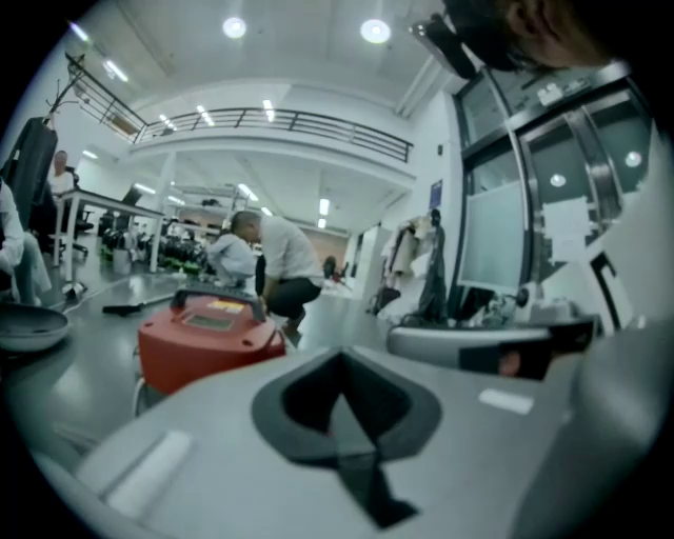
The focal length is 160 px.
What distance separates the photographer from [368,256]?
159.25 inches

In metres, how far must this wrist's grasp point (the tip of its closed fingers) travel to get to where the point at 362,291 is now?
3.836

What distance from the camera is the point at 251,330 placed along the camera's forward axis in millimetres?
193

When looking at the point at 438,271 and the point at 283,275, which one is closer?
the point at 283,275

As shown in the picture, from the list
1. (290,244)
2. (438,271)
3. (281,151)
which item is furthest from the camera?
(281,151)

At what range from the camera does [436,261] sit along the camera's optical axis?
6.156ft

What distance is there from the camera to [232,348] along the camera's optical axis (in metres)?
0.139

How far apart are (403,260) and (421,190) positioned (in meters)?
1.586

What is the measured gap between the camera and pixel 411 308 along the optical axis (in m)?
2.080

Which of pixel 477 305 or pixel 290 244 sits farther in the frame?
pixel 477 305

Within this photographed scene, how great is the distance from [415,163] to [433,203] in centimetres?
141.1

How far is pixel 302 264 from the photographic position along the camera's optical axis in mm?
1039

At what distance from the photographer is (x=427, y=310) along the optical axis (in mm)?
1846

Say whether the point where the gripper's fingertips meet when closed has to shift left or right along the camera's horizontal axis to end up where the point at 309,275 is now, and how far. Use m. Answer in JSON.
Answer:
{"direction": "left", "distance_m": 0.213}

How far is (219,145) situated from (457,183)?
179.72 inches

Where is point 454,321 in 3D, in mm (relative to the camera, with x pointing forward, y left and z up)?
(1961, -1662, -760)

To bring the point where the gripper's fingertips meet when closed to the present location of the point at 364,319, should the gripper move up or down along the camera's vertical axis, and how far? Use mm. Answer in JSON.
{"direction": "down", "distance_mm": 595}

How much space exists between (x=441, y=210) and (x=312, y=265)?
2.275 metres

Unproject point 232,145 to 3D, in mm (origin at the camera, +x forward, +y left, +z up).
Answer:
(2395, 2207, 2543)

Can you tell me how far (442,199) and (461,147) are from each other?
1.130 m

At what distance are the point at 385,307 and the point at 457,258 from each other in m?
1.367

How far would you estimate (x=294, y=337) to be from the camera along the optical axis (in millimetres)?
1073

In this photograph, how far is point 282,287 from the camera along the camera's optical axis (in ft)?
3.155

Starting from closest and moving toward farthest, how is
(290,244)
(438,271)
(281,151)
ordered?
(290,244) → (438,271) → (281,151)

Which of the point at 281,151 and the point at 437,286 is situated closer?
the point at 437,286

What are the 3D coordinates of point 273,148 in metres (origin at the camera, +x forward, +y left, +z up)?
(2.568, 1.317, 2.390)

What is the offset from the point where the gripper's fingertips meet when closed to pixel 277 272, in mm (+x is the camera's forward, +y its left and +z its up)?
(860, 404, 36)
